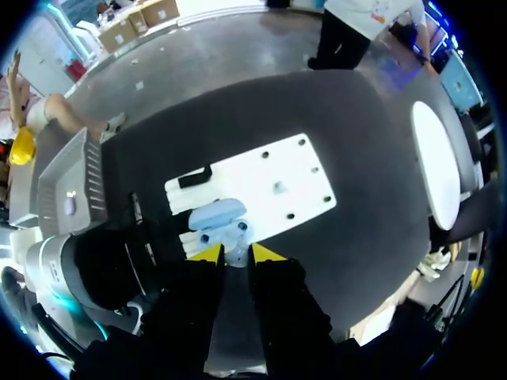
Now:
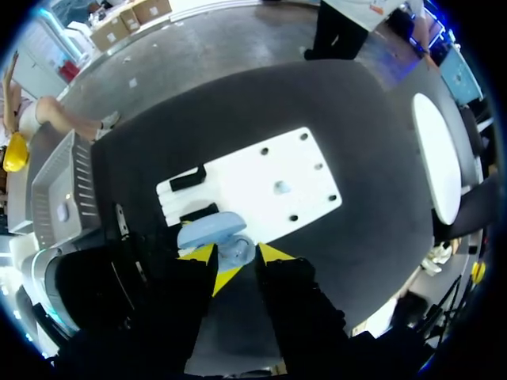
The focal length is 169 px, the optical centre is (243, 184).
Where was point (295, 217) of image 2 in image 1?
[292, 215]
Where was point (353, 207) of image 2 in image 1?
[348, 209]
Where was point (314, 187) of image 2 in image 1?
[310, 188]
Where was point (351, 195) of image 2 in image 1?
[345, 197]
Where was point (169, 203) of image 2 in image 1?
[177, 199]
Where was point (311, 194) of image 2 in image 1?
[307, 195]
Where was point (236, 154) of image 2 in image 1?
[239, 157]
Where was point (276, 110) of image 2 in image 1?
[277, 117]
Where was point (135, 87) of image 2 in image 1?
[141, 90]
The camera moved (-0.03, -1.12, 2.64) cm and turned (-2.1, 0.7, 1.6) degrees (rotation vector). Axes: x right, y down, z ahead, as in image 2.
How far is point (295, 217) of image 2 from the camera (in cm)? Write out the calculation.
In image 1: (292, 215)
Lens distortion: small
With the camera's turn undone = (292, 215) rotated by (2.1, -0.7, -1.6) degrees = (290, 207)
Parallax in y = 207 − 217 = -10 px
Pixels from centre = 207 − 184 = 23 px
Depth = (focal length × move down − pixels from centre × move ahead) / parallax = (169 × (-1.12) − 23 × 2.64) / (-10) = (-189.28 − 60.72) / (-10) = -250 / (-10) = 25.0 cm
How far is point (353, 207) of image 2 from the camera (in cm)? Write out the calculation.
In image 1: (348, 209)
Lens distortion: too large to triangulate
Estimated depth ≈ 26.5 cm
